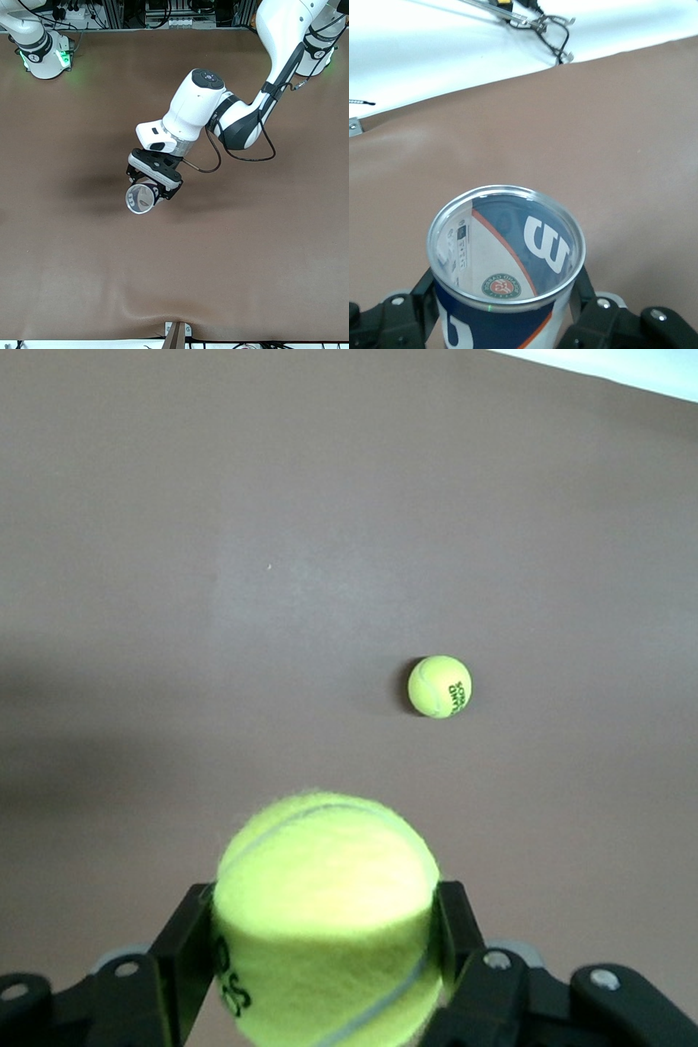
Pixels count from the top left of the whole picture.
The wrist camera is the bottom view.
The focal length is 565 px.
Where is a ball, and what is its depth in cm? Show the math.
Pixel: (328, 914)
Opposite edges: (212, 920), (432, 920)
Apparent size = 432 − 212 = 220 px
True size ≈ 5.4 cm
Depth = focal length × true size / apparent size = 565 × 5.4 / 220 = 13.9 cm
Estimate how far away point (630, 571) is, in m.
0.697
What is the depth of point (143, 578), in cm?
54.9
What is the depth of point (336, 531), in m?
0.594
